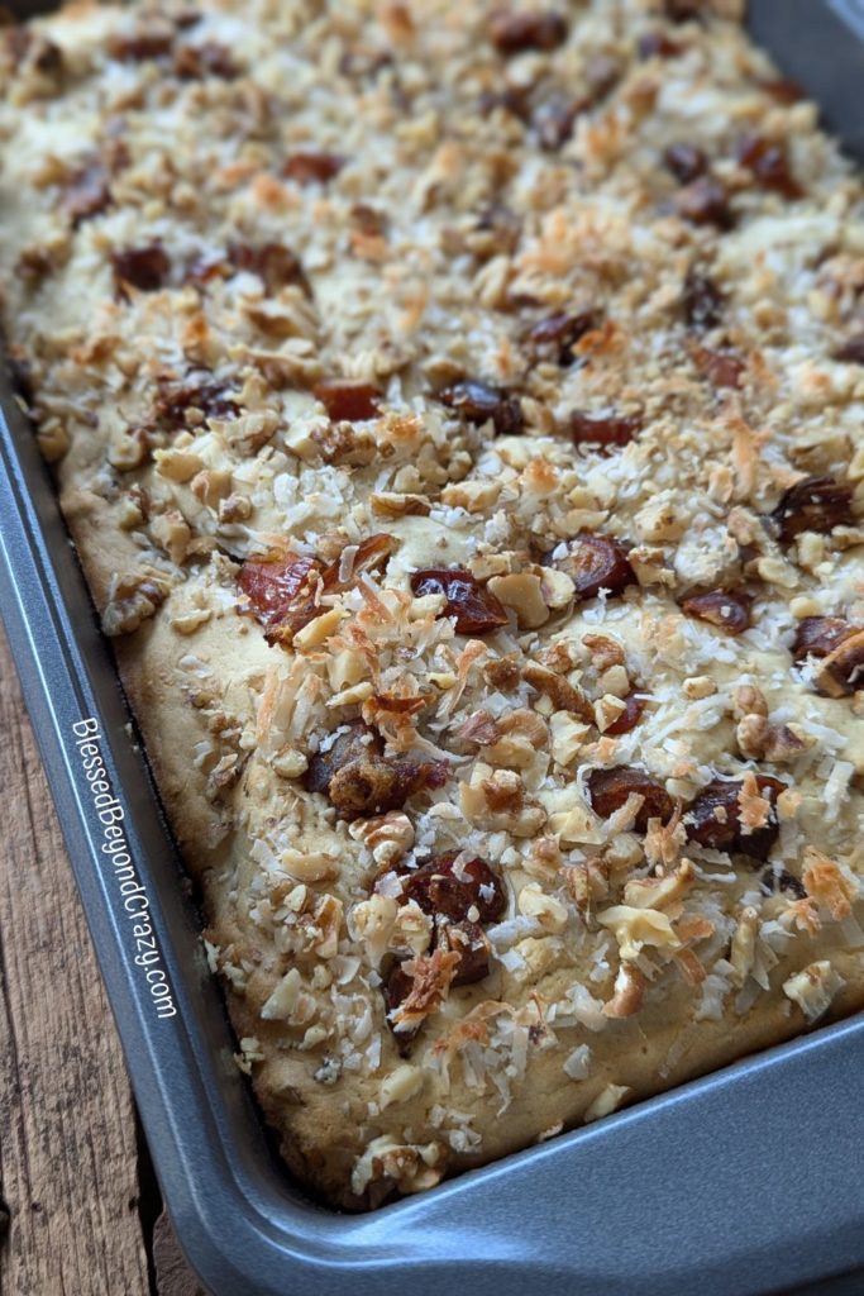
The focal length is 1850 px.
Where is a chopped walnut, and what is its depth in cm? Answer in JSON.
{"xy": [771, 739], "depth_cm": 31.6}
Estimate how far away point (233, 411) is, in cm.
36.2
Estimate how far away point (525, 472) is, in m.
0.348
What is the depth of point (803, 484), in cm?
35.2
